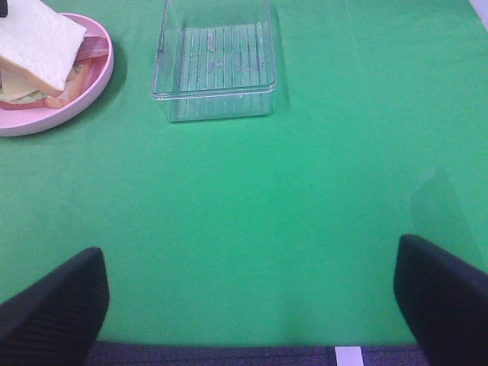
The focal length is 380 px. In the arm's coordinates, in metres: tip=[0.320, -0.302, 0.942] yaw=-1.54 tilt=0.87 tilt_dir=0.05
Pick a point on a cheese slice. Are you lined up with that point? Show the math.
Cheese slice: pixel (16, 88)
Where the gripper would land if lowered vertically: (245, 336)
Gap right in the image ≈ -0.266 m
Gap up in the image ≈ 0.271 m
Image right, in the arm's axes = (cos(yaw), sin(yaw)) = (cos(-1.54), sin(-1.54)) = (0.031, -1.000)
Image up, in the arm's axes = (-sin(yaw), cos(yaw)) = (1.000, 0.031)
Move = gap right × image right + gap up × image up = -0.266 × (0.031, -1.000) + 0.271 × (1.000, 0.031) = (0.263, 0.274) m
Target = tip + move = (0.320, -0.302) + (0.263, 0.274) = (0.583, -0.028) m
Distance to move = √(0.263² + 0.274²) = 0.380 m
Lined up (within 0.02 m)? 0.380 ≥ 0.02, so no
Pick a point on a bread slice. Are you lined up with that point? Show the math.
Bread slice: pixel (41, 41)
Where the gripper would land if lowered vertically: (245, 336)
Gap right in the image ≈ -0.229 m
Gap up in the image ≈ 0.308 m
Image right, in the arm's axes = (cos(yaw), sin(yaw)) = (cos(-1.54), sin(-1.54)) = (0.031, -1.000)
Image up, in the arm's axes = (-sin(yaw), cos(yaw)) = (1.000, 0.031)
Move = gap right × image right + gap up × image up = -0.229 × (0.031, -1.000) + 0.308 × (1.000, 0.031) = (0.301, 0.239) m
Target = tip + move = (0.320, -0.302) + (0.301, 0.239) = (0.621, -0.063) m
Distance to move = √(0.301² + 0.239²) = 0.384 m
Lined up (within 0.02 m)? 0.384 ≥ 0.02, so no
